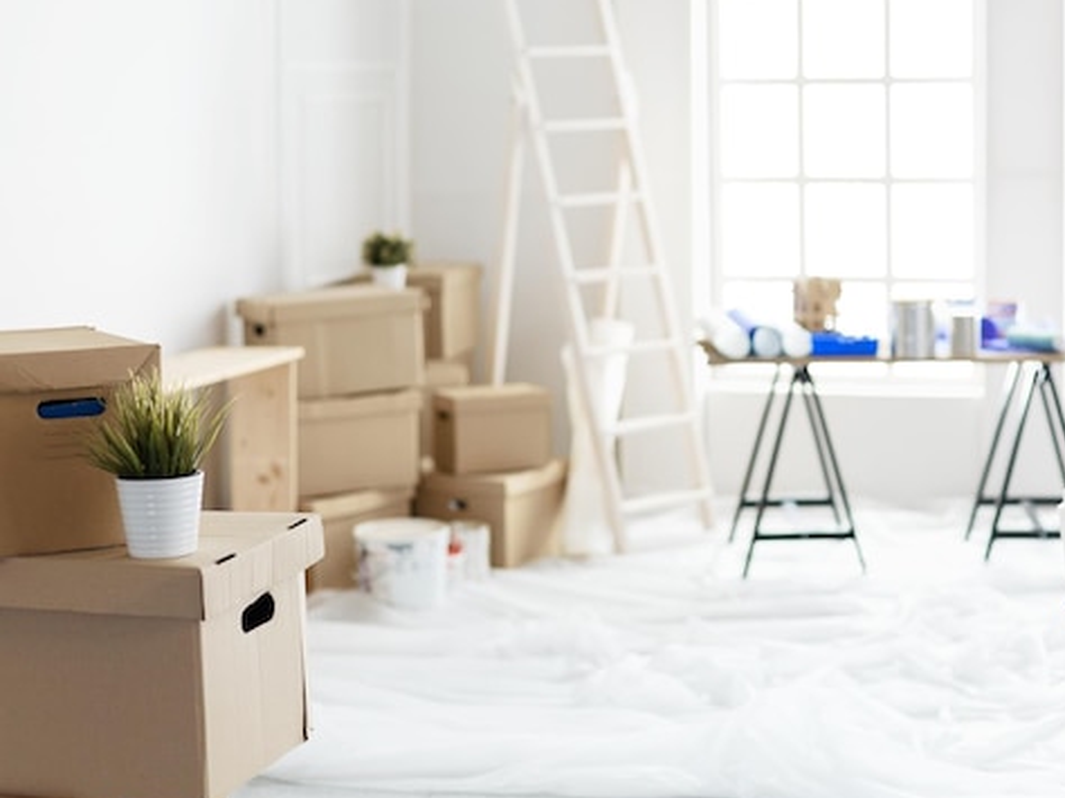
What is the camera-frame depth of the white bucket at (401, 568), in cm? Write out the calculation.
Edge pixels: (353, 535), (450, 535)
Actual span across the view ≈ 29.8 cm
Span in the image = 450 - 353 = 97 px
Focal length ≈ 1970 px
Distance from the camera = focal length * actual span / span in the image = 1970 * 29.8 / 97 = 605.2 cm
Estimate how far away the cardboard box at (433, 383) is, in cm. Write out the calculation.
Edge pixels: (440, 359), (430, 461)
Actual span across the view ≈ 36.9 cm
Span in the image = sqrt((440 - 430)^2 + (461 - 359)^2) = 102 px
Distance from the camera = focal length * actual span / span in the image = 1970 * 36.9 / 102 = 712.7 cm
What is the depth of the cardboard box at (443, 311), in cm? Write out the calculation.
Edge pixels: (444, 262), (444, 360)
Actual span across the view ≈ 35.6 cm
Span in the image = 360 - 262 = 98 px
Distance from the camera = focal length * actual span / span in the image = 1970 * 35.6 / 98 = 715.6 cm
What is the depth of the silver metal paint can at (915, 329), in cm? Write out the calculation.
Edge pixels: (912, 299), (912, 359)
Actual span across the view ≈ 19.6 cm
Span in the image = 359 - 299 = 60 px
Distance from the camera = focal length * actual span / span in the image = 1970 * 19.6 / 60 = 643.5 cm
